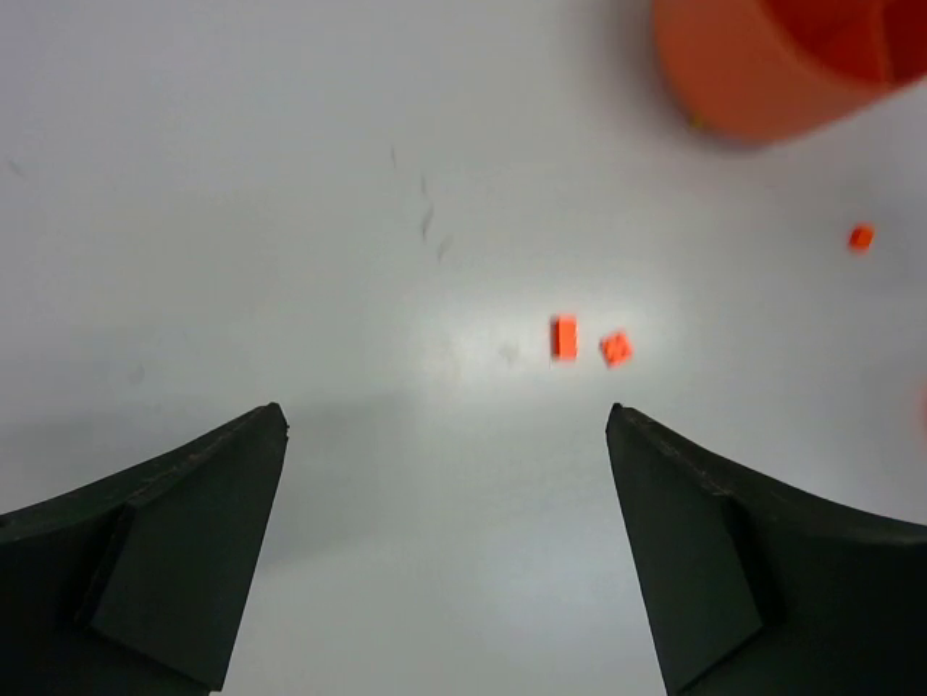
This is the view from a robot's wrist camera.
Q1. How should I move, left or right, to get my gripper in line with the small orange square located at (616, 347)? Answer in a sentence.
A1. For alignment with the small orange square located at (616, 347), the direction of travel is right.

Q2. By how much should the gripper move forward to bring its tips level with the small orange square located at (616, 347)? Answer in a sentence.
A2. The approach-axis offset between the TCP and the small orange square located at (616, 347) is 0.139 m.

